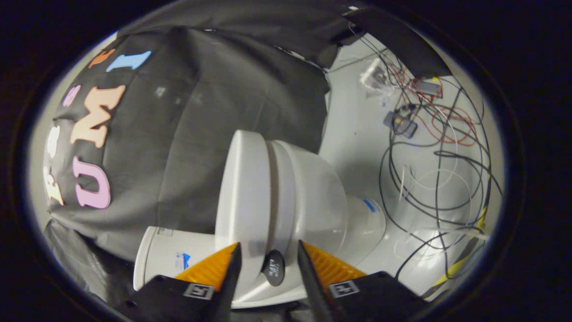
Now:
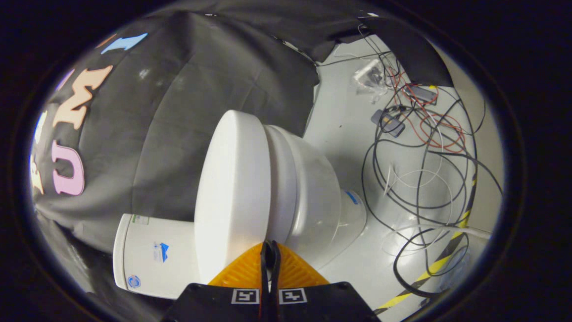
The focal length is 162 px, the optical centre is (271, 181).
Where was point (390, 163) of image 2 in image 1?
[405, 166]
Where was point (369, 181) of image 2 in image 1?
[387, 186]
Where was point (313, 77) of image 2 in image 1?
[323, 85]
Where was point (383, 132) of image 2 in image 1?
[396, 134]
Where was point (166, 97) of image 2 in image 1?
[183, 117]
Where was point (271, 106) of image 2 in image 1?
[286, 119]
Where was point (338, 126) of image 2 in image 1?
[352, 133]
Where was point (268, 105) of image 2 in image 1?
[283, 119]
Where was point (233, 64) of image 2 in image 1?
[243, 80]
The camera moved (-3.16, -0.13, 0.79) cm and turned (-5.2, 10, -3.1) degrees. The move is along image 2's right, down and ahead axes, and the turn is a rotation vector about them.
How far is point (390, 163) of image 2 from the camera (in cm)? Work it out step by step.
Same point in image 1: (405, 166)
Lens distortion: too large to triangulate
Depth ≈ 34.9 cm
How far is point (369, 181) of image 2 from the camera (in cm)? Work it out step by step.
Same point in image 1: (387, 186)
Lens distortion: too large to triangulate
Depth ≈ 39.8 cm
